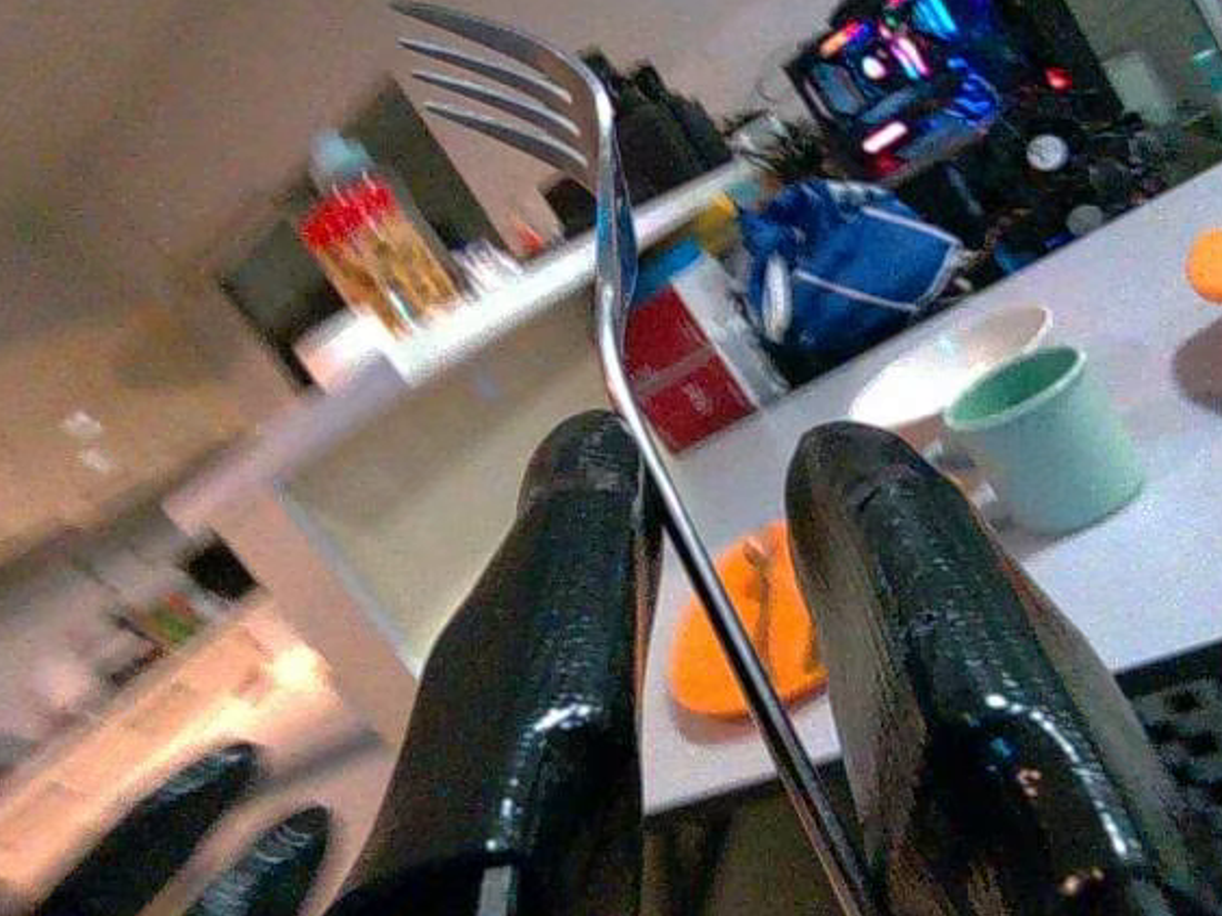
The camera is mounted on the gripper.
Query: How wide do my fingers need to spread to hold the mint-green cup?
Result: 7.7 cm
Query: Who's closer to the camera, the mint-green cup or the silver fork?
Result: the silver fork
